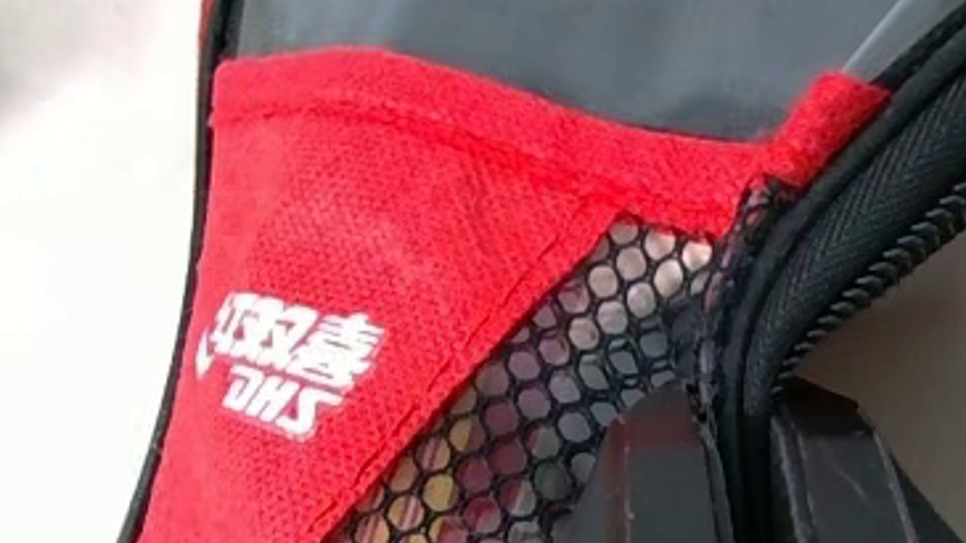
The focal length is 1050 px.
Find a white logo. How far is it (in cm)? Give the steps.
Pixel: (295, 358)
Edge pixels: (256, 419), (305, 308)
Size in pixels = √((305 − 256)² + (419 − 308)²) = 121 px
Real size ≈ 1.4 cm
Distance from the camera = focal length × real size ÷ size in pixels = 1050 × 1.4 ÷ 121 = 12.1 cm
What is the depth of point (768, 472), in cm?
8.0
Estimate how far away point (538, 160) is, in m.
0.11
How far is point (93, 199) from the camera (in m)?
0.23
